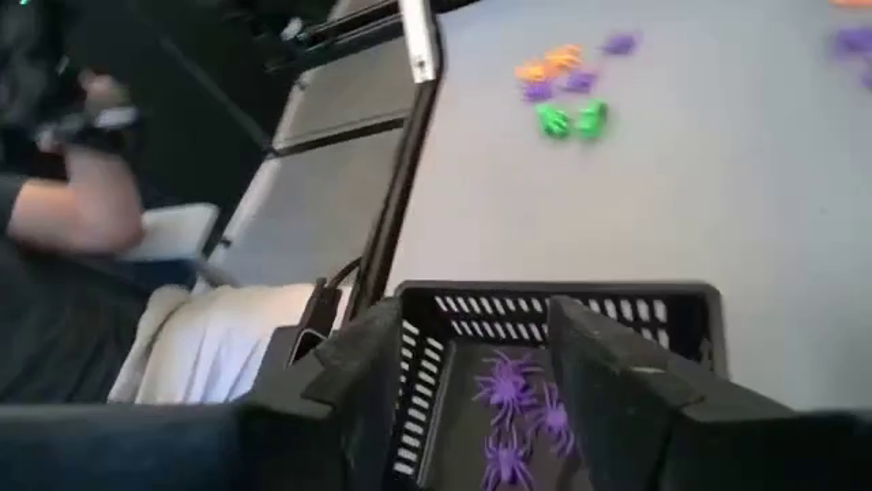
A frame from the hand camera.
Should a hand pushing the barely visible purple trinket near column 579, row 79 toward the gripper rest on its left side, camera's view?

No

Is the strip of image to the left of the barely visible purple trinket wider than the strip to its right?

Yes

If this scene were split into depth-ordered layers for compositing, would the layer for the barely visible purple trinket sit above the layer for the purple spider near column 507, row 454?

No

